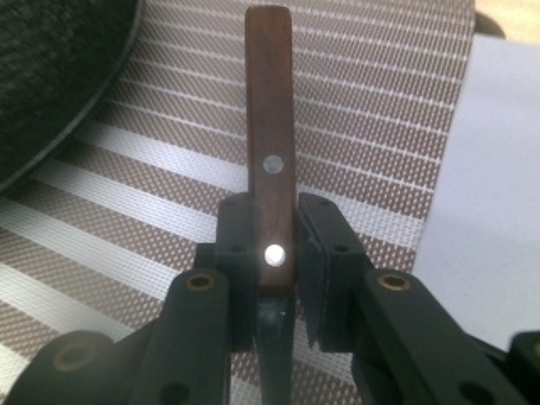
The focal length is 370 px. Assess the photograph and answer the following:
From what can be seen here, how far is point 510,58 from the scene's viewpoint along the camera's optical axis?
0.15m

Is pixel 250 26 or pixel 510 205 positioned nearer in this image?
pixel 250 26

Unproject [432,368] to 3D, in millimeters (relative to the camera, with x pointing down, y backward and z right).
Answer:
(22, -49, 21)

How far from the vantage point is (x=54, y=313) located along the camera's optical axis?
0.12m

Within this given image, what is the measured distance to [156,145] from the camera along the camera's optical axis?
14.4 centimetres

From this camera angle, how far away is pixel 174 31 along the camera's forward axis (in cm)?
17.3

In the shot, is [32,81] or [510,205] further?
[32,81]

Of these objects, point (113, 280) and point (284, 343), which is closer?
point (284, 343)

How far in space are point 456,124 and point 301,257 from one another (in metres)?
0.09

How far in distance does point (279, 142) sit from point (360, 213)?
48mm

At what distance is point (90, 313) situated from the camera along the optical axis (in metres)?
0.12

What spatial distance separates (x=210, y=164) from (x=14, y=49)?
0.12 meters

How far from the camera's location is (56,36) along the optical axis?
162 millimetres

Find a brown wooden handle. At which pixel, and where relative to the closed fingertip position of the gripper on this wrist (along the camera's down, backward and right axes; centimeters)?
[269,102], offset (-3.2, 1.8, 0.0)

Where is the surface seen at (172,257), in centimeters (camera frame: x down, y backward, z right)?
(1.9, -12.3, -3.3)

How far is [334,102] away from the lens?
0.15 m

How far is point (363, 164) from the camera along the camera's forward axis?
135mm

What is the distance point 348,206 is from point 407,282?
0.197 ft
